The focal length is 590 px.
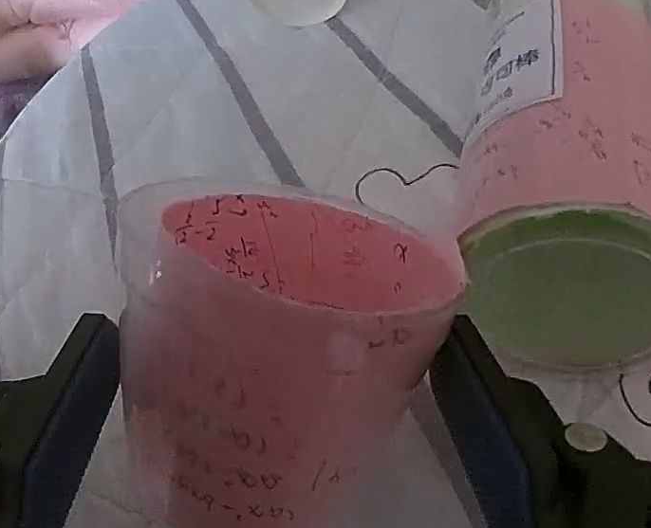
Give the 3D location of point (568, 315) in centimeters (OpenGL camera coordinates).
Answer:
(5.6, -1.3, -12.6)

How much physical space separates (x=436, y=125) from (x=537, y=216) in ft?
0.386

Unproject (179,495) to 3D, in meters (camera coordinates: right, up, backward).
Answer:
(-0.027, -0.046, -0.106)

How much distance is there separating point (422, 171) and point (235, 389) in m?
0.132

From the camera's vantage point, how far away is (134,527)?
0.144 m

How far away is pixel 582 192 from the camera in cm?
10.5

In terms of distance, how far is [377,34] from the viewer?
0.263 m

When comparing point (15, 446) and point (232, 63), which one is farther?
point (232, 63)

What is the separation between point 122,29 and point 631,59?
0.974ft

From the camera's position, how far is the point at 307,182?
0.212 meters

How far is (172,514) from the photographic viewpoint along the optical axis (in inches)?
4.31

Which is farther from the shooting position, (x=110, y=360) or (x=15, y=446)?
(x=110, y=360)

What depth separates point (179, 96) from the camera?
26.3cm

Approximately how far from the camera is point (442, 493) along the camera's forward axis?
0.448 feet

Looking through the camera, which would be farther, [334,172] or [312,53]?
[312,53]

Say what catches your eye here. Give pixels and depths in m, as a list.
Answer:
- striped round table [189, 60]: 0.282 m

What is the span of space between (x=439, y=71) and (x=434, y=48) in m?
0.017

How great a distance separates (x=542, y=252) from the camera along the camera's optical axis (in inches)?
4.49
